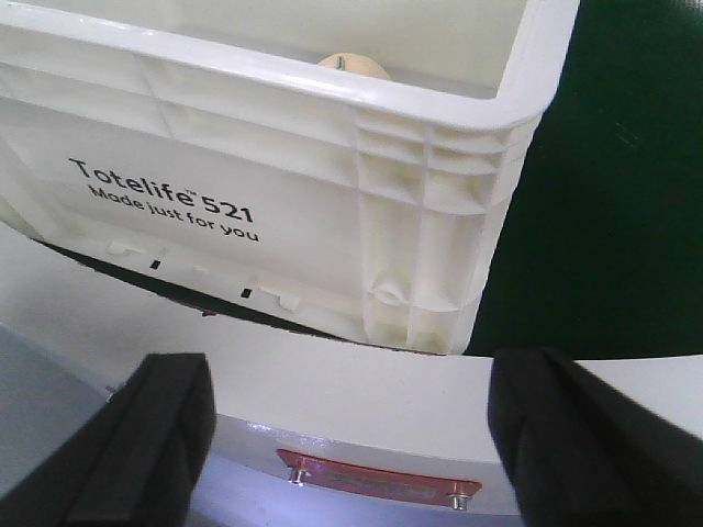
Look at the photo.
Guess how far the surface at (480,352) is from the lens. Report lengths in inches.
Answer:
13.6 in
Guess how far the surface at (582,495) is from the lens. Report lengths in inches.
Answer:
2.8 in
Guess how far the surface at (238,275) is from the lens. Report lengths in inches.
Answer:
14.2 in
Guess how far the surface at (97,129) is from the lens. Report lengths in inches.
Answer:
10.9 in
